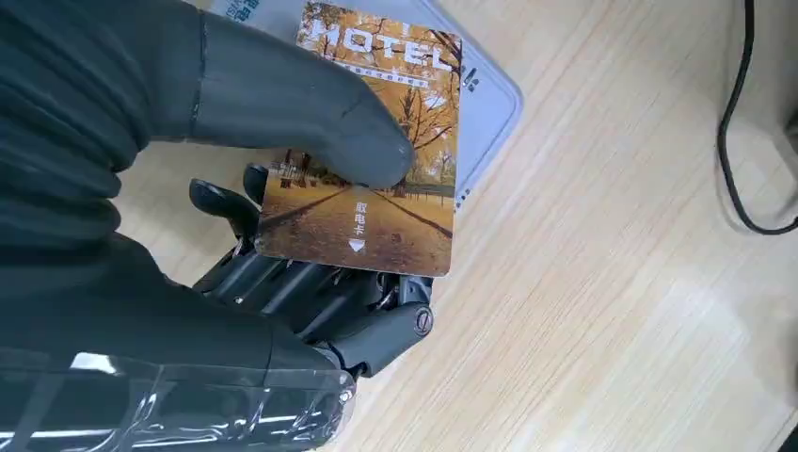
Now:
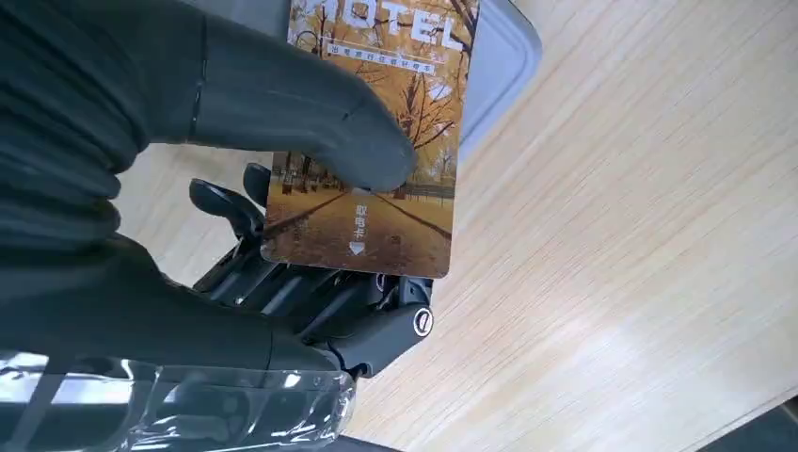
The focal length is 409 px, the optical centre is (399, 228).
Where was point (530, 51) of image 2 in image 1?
[516, 95]
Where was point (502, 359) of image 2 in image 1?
[517, 419]
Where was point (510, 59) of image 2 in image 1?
[503, 104]
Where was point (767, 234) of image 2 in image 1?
[701, 263]
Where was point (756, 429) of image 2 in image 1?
out of view
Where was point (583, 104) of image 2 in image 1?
[548, 154]
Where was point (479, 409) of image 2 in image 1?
out of view
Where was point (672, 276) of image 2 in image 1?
[644, 309]
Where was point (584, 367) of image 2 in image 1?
[593, 423]
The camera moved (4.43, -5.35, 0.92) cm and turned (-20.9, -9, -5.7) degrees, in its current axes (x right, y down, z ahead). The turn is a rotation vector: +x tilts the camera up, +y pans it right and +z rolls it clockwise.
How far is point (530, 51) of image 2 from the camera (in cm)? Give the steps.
Match in image 1: (516, 95)
Lens distortion: small
With the camera's turn undone = (516, 95) rotated by (20.9, 9, 5.7) degrees = (652, -100)
Disparity in y = -100 - 51 = -151 px
Pixels from centre = -100 - 228 = -328 px
Depth = (focal length * move down - pixels from centre * move ahead) / disparity = (409 * (-5.35) - (-328) * 0.92) / (-151) = (-2188.15 - (-301.76)) / (-151) = -1886.39 / (-151) = 12.5 cm
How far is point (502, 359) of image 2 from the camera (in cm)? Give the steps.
Match in image 1: (517, 419)
Lens distortion: small
With the camera's turn undone = (517, 419) rotated by (20.9, 9, 5.7) degrees = (563, 276)
Disparity in y = 276 - 359 = -83 px
Pixels from centre = 276 - 228 = 48 px
Depth = (focal length * move down - pixels from centre * move ahead) / disparity = (409 * (-5.35) - 48 * 0.92) / (-83) = (-2188.15 - 44.16) / (-83) = -2232.31 / (-83) = 26.9 cm
